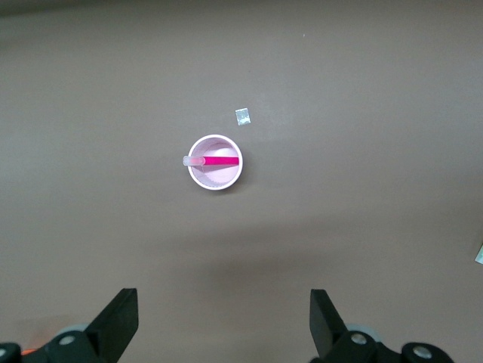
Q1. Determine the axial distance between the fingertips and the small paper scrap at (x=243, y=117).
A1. 16.2 inches.

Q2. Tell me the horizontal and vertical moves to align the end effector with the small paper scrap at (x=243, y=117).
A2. 0.3 inches to the right; 6.1 inches up.

